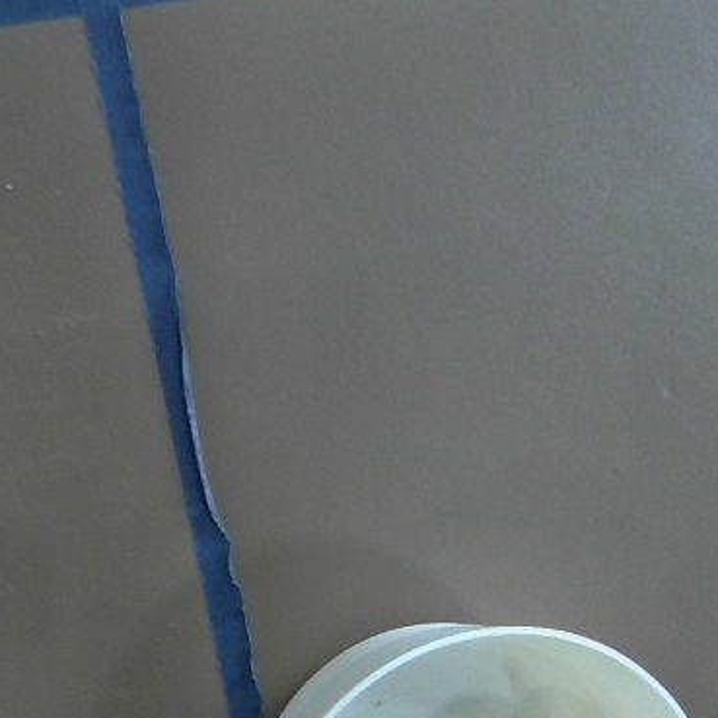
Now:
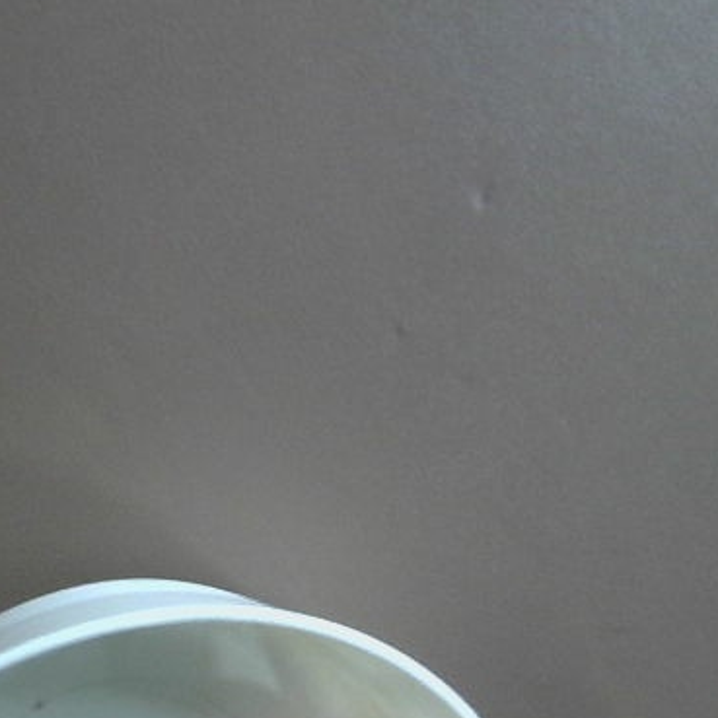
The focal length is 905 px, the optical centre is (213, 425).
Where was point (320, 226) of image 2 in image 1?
[569, 404]
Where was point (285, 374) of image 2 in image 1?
[543, 496]
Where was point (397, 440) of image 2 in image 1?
[611, 542]
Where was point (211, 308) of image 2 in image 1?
[501, 452]
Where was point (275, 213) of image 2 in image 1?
[542, 395]
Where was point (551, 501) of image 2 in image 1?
[708, 588]
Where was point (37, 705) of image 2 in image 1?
[382, 703]
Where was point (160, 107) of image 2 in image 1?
[479, 330]
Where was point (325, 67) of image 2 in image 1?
[576, 308]
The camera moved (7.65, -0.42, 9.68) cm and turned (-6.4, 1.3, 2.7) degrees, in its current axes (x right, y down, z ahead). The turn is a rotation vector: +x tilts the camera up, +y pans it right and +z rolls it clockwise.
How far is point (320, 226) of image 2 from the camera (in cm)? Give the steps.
Match in image 1: (569, 404)
Lens distortion: small
Corrected for the turn = (569, 404) rotated by (6.4, -1.3, -2.7) degrees = (545, 286)
Disparity in x = 545 − 320 = 225 px
Pixels from centre = 545 − 213 = 332 px
Depth = (focal length × move right − pixels from centre × move ahead) / disparity = (905 × 7.65 − 332 × 9.68) / 225 = (6923.25 − 3213.76) / 225 = 3709.49 / 225 = 16.5 cm
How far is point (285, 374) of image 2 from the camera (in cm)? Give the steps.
Match in image 1: (543, 496)
Lens distortion: small
Corrected for the turn = (543, 496) rotated by (6.4, -1.3, -2.7) degrees = (520, 380)
Disparity in x = 520 − 285 = 235 px
Pixels from centre = 520 − 213 = 307 px
Depth = (focal length × move right − pixels from centre × move ahead) / disparity = (905 × 7.65 − 307 × 9.68) / 235 = (6923.25 − 2971.76) / 235 = 3951.49 / 235 = 16.8 cm
